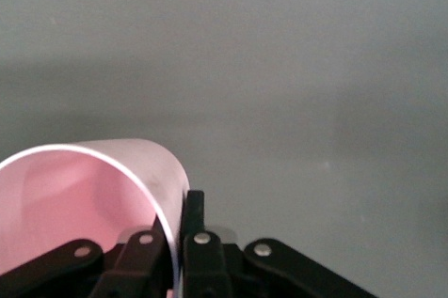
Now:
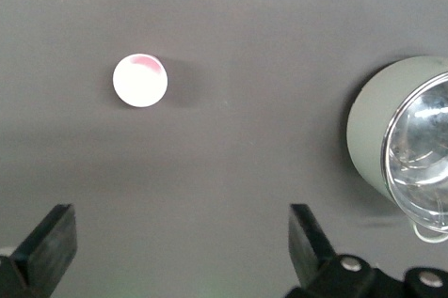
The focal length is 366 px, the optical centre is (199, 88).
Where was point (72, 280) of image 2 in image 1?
out of view
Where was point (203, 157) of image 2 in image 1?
[291, 243]
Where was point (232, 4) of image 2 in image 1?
[346, 10]
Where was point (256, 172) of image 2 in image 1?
[367, 257]
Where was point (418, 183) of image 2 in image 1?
out of view
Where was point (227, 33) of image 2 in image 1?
[334, 58]
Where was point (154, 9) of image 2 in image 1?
[214, 26]
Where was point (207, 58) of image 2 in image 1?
[301, 101]
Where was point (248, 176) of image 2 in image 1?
[356, 263]
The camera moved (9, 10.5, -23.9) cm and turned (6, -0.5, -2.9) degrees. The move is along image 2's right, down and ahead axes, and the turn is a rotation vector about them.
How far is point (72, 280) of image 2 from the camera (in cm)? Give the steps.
In image 1: out of view, so can't triangulate
Depth ~ 66.1 cm
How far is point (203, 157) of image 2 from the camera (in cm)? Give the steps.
In image 1: (291, 243)
Lens distortion: small
With the camera's turn undone = (291, 243) rotated by (-6, 0.5, 2.9) degrees = (290, 296)
Shift in y = 296 - 157 = 139 px
Pixels from centre = 296 - 88 = 208 px
Depth = (focal length * move down - pixels from centre * move ahead) / shift = (366 * 10.5 - 208 * (-23.9)) / 139 = (3843 - (-4971.2)) / 139 = 8814.2 / 139 = 63.4 cm
